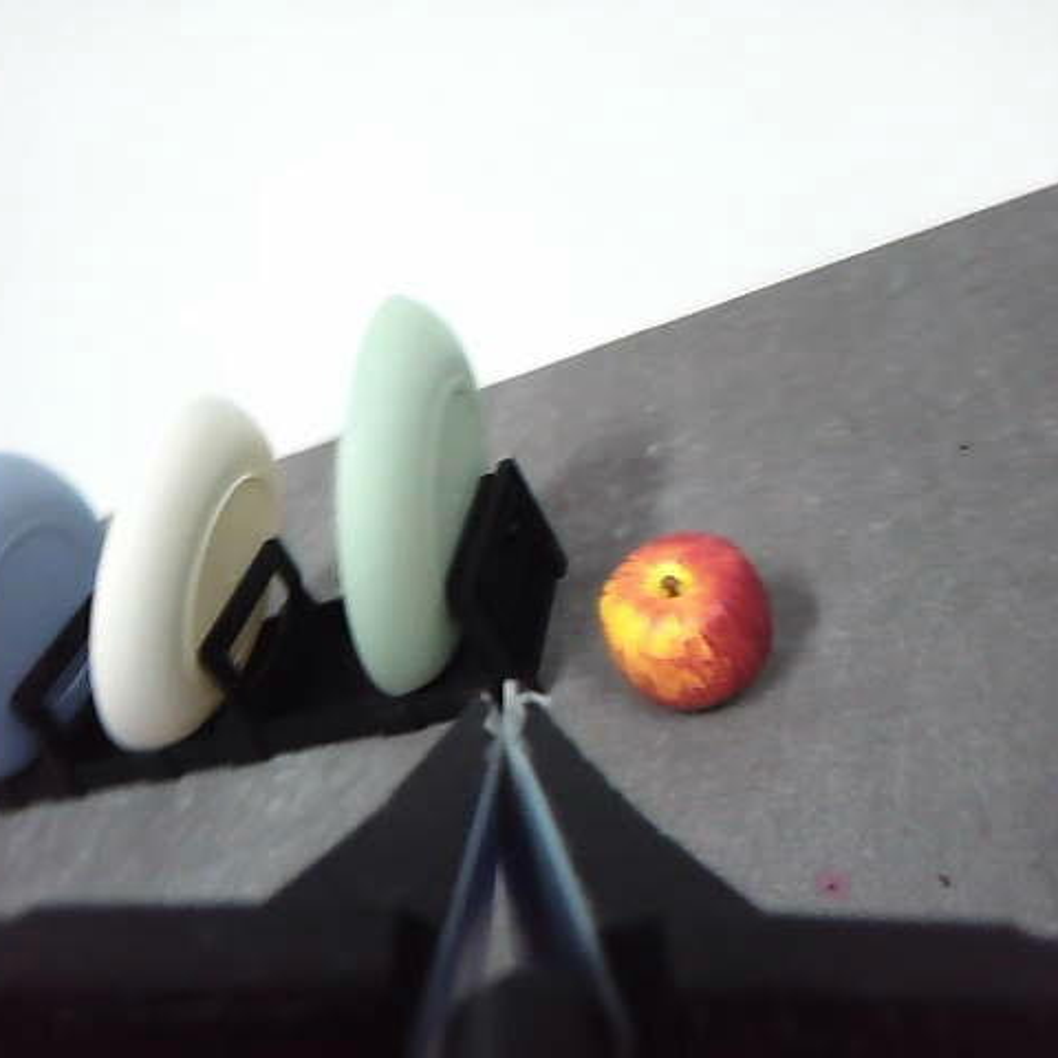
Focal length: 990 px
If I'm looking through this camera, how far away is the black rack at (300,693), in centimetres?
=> 57.1 centimetres
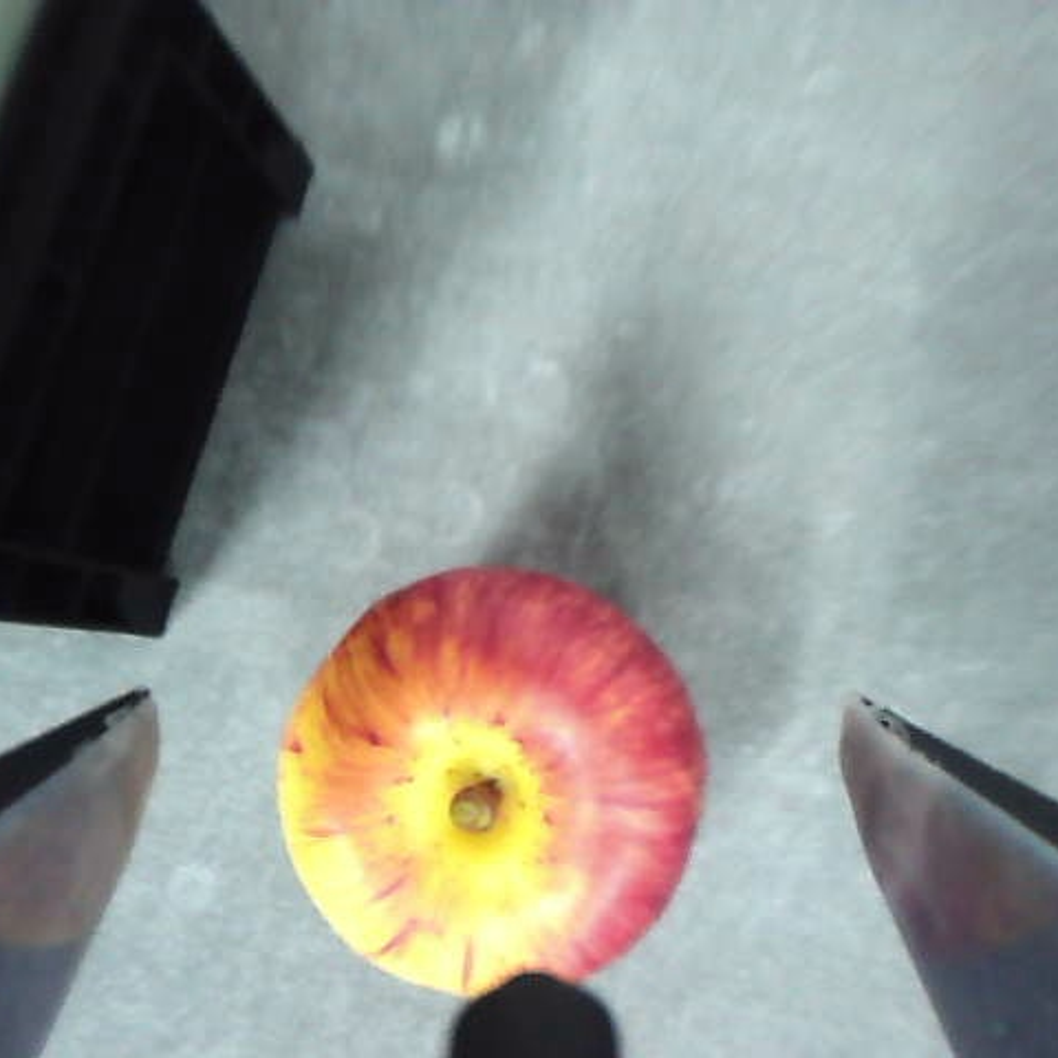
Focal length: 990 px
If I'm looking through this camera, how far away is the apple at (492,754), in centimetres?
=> 15.2 centimetres
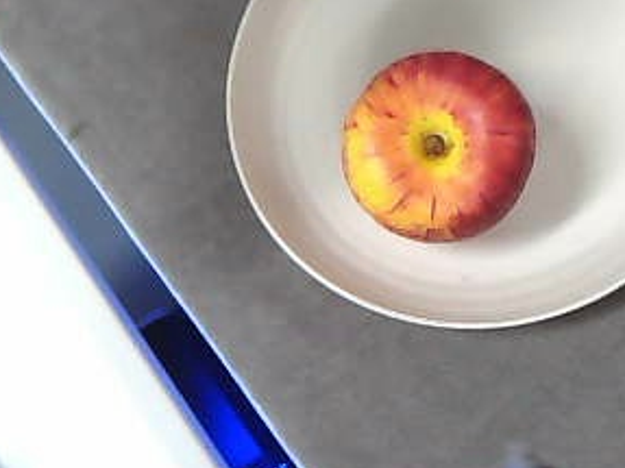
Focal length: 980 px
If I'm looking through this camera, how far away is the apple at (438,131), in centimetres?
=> 35.0 centimetres
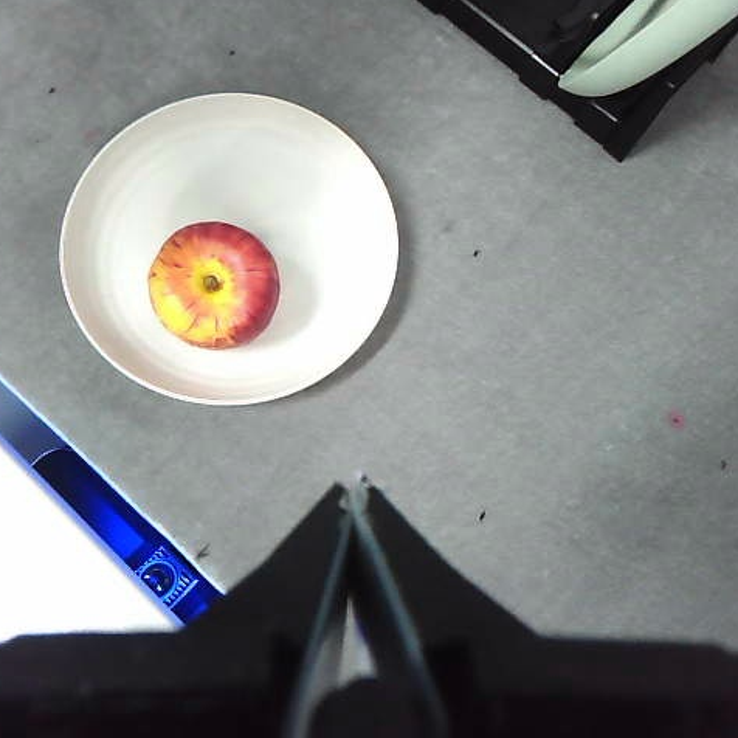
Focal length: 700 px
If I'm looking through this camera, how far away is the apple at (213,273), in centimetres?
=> 37.4 centimetres
